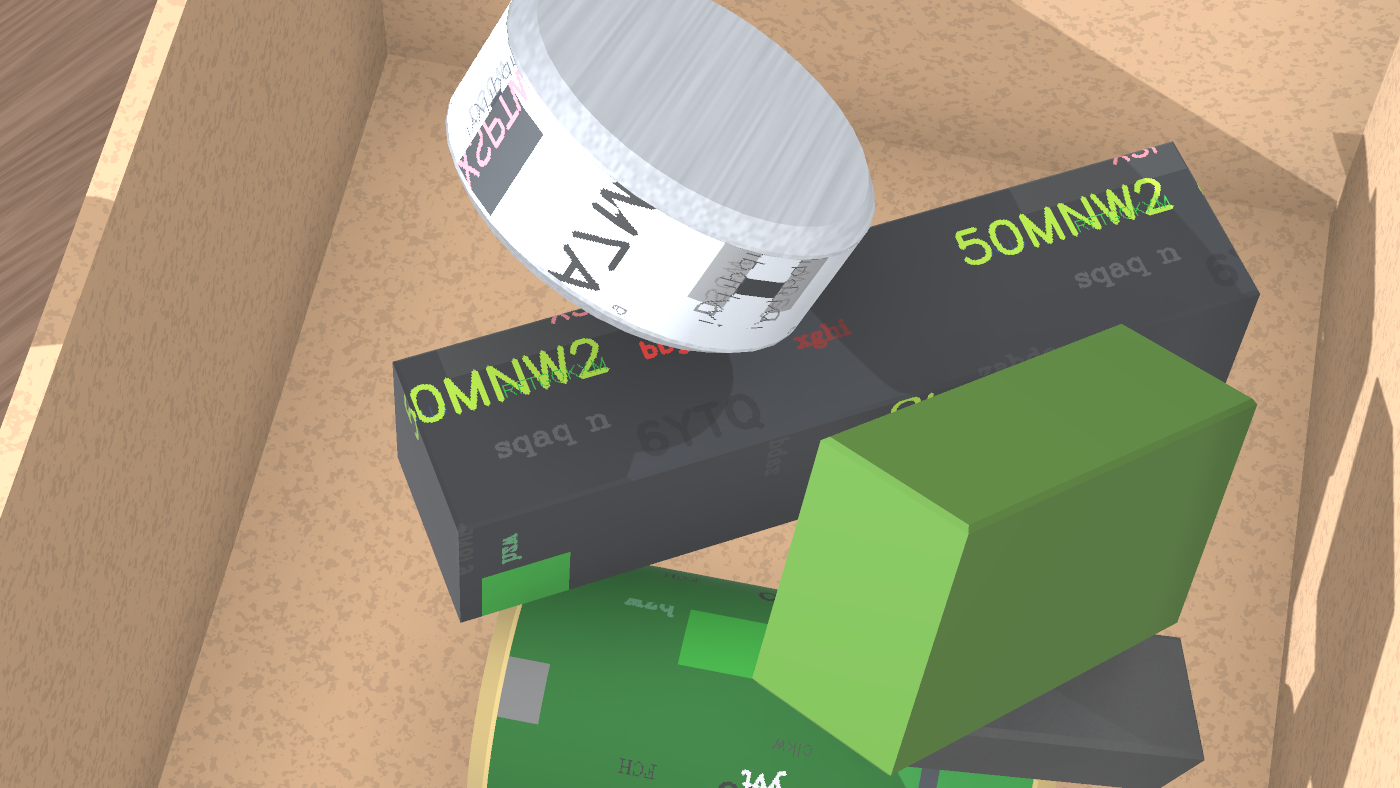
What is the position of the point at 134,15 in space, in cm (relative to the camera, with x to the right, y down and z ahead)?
(-15.0, -10.1, 78.8)

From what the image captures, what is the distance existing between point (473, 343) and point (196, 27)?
0.282 feet

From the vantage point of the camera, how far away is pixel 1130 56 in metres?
0.719

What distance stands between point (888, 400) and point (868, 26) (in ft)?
0.486

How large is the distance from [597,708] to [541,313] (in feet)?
0.494

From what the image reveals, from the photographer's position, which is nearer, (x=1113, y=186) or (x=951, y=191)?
(x=1113, y=186)

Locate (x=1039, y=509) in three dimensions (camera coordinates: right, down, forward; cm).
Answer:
(6.0, 2.1, 52.6)

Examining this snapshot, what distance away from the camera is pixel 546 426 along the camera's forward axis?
605 millimetres

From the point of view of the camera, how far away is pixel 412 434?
0.613 m

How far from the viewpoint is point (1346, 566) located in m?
0.624

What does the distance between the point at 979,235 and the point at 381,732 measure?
0.180 meters

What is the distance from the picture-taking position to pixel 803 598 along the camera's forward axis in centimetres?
53.8

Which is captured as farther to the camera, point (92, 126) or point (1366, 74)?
point (92, 126)

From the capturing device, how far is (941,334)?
62.2cm

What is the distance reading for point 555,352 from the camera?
24.19 inches

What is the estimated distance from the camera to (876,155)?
76.7 centimetres

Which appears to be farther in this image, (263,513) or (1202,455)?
(263,513)
